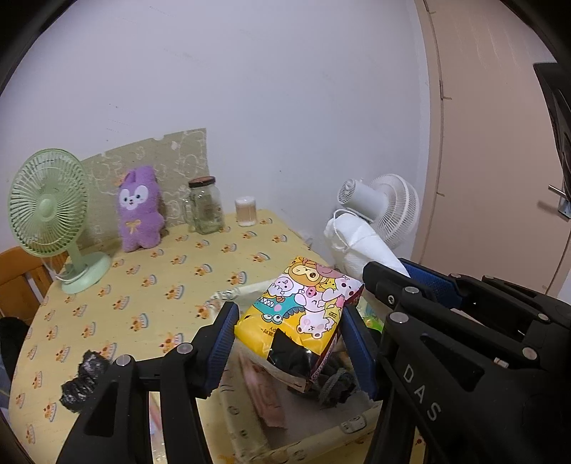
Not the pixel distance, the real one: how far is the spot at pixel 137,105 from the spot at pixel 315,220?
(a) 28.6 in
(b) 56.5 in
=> (a) 28.6 in
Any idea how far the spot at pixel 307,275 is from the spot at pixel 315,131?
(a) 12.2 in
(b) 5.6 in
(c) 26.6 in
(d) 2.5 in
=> (c) 26.6 in
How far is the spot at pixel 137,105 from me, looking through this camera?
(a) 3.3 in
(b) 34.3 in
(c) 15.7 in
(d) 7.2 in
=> (c) 15.7 in
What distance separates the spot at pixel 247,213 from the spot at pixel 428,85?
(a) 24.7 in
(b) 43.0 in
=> (b) 43.0 in
